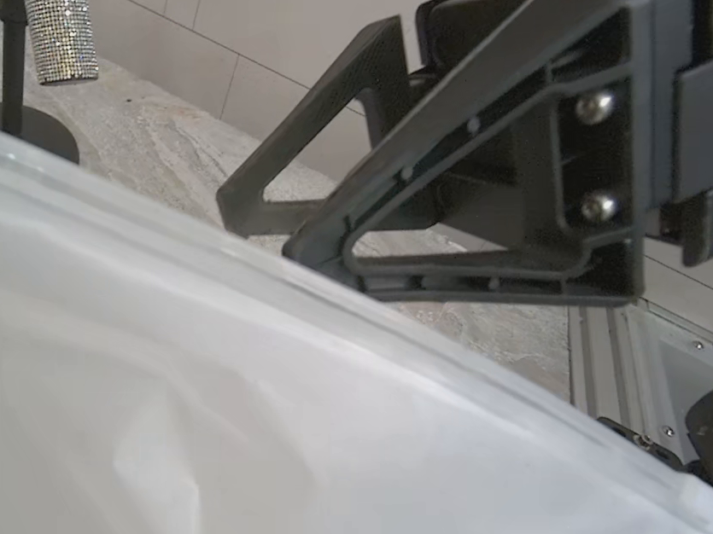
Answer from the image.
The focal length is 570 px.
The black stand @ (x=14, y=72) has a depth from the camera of 15.2 inches.
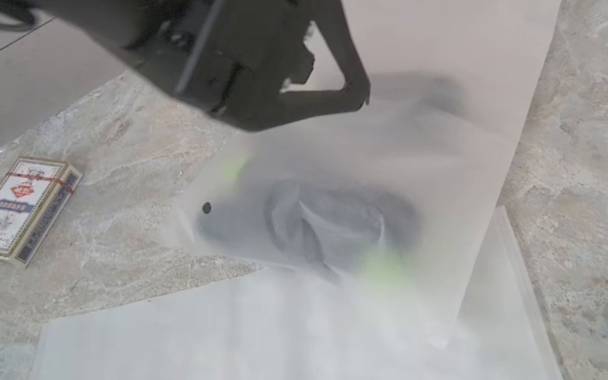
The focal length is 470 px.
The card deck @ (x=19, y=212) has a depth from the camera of 18.4 inches.
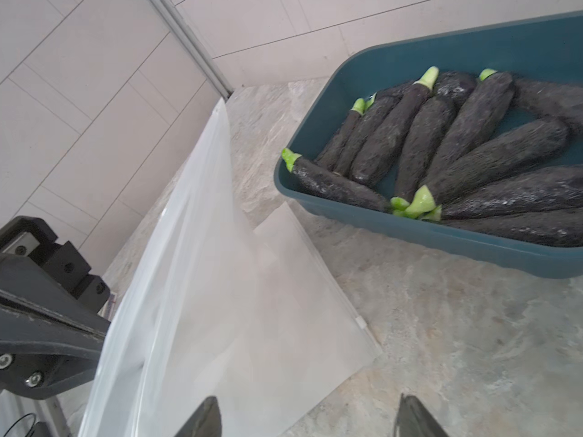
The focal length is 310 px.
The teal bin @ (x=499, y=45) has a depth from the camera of 13.3 inches.
